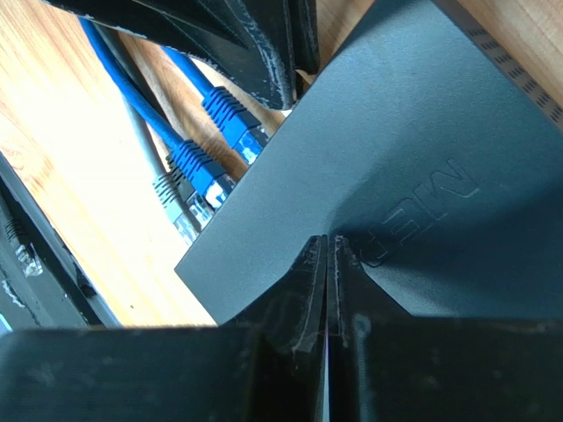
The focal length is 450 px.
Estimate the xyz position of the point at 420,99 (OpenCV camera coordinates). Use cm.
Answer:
(3.7, -3.0, 11.6)

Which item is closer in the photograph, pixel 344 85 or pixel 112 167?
pixel 344 85

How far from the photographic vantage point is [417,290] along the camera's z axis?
13.8 cm

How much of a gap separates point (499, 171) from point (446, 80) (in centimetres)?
2.7

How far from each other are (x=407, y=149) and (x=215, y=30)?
2.38 inches

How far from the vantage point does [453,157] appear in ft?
0.379

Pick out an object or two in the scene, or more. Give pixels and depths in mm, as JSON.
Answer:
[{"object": "grey plug", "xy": [172, 200], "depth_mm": 212}, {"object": "blue plugs", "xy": [224, 116], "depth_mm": 175}, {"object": "switch", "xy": [474, 189], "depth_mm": 115}]

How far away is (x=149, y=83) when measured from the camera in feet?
0.707

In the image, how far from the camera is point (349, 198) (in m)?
0.141

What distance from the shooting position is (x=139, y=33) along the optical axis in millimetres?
126

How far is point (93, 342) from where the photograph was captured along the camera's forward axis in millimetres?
36

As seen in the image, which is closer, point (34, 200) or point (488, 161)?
point (488, 161)

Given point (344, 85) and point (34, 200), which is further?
point (34, 200)

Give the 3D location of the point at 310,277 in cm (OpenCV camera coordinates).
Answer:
(0.7, 1.6, 10.8)

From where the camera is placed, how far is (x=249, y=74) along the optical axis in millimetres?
139

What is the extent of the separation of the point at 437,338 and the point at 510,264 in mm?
98

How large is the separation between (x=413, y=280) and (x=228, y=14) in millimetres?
93

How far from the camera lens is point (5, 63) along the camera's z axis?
28.4 centimetres
